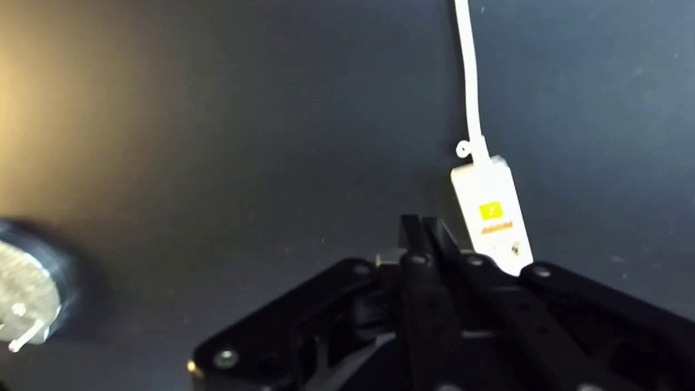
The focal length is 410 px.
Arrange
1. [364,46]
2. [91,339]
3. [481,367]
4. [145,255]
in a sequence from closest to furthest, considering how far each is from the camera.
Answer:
1. [481,367]
2. [364,46]
3. [145,255]
4. [91,339]

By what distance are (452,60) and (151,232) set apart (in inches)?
15.33

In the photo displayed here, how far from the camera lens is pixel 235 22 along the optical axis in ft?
1.253

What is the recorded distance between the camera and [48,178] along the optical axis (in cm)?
47.5

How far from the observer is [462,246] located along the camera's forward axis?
44.8 cm

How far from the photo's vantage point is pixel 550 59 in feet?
1.185

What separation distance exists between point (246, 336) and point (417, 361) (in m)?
0.039

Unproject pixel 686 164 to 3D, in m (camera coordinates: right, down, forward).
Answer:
(0.322, -0.029, 0.385)

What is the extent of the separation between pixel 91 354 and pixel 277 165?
0.425 meters

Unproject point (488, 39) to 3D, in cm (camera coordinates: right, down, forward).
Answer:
(12.4, -13.8, 36.1)

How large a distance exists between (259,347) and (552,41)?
37.2 cm

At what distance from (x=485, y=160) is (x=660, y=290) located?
0.253 metres

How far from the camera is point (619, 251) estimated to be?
42.9 cm

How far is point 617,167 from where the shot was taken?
394 millimetres

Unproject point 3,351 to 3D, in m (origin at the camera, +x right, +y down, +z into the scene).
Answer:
(-0.513, 0.233, 0.610)

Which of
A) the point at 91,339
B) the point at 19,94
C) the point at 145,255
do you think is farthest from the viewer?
the point at 91,339

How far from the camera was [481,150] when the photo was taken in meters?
0.391

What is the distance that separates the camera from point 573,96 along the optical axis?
0.372m

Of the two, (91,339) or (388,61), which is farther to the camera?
(91,339)

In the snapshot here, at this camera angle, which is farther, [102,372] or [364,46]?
[102,372]

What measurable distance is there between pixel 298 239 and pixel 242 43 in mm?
215

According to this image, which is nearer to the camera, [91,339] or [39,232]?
[39,232]

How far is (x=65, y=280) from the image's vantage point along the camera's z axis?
1.758 feet
